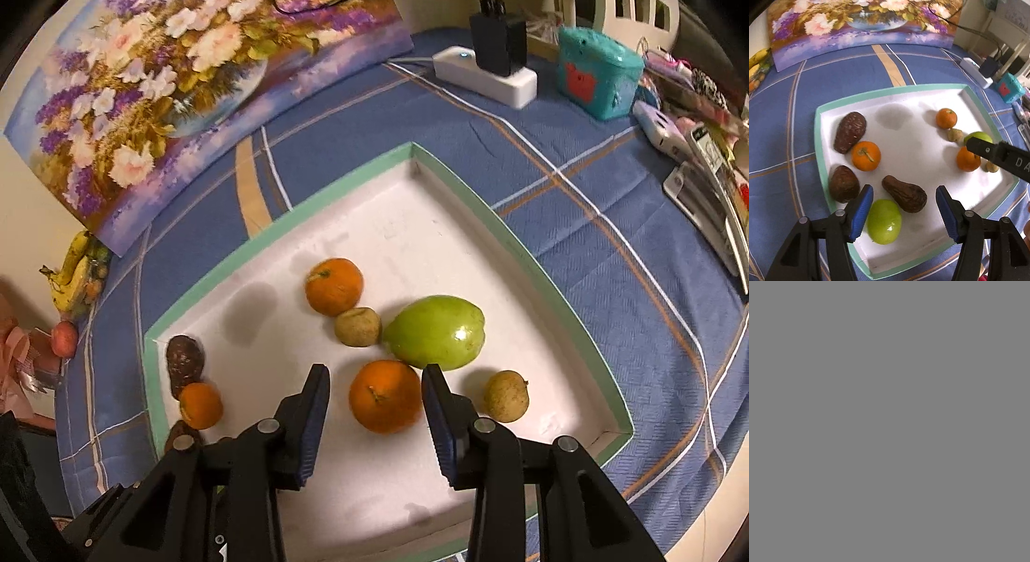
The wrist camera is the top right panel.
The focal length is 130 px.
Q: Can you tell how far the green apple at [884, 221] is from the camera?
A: Estimated at 11.2 centimeters.
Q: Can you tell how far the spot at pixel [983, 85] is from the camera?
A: Estimated at 30.0 centimeters.
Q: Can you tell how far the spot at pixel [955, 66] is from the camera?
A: Estimated at 32.6 centimeters.
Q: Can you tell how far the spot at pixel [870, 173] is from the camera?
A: Estimated at 16.6 centimeters.
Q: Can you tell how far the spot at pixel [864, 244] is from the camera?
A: Estimated at 12.5 centimeters.
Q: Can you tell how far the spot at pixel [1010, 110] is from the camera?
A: Estimated at 28.8 centimeters.
